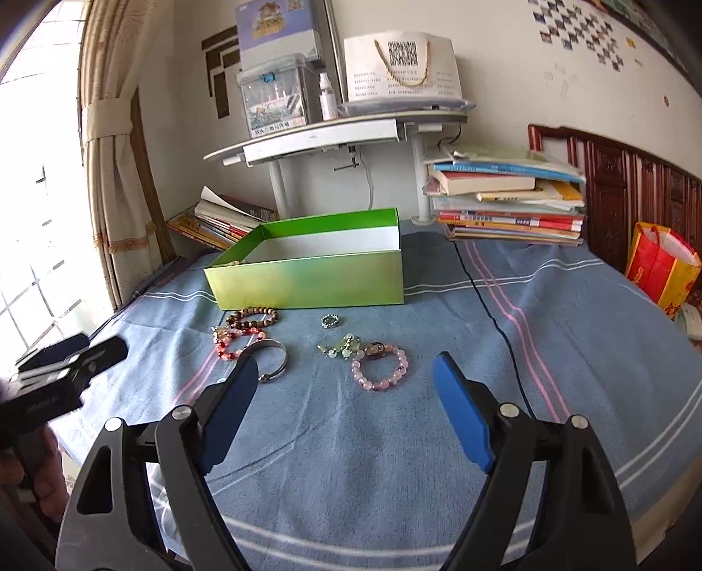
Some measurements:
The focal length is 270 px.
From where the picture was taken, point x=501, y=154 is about 402 millimetres away.
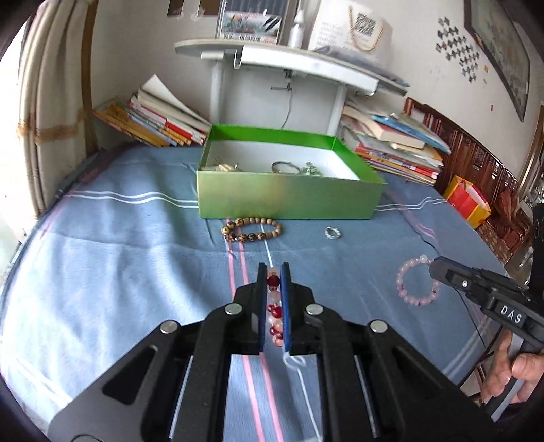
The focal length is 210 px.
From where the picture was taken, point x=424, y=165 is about 482 millimetres away.
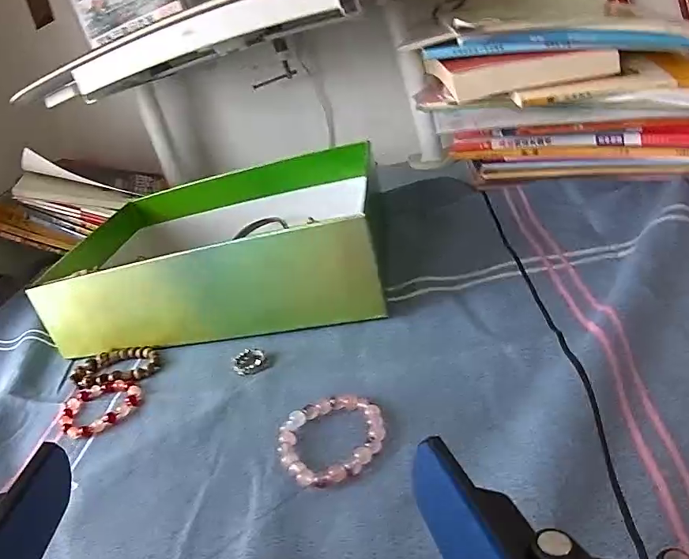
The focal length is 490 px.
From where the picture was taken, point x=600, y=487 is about 171 millimetres away.
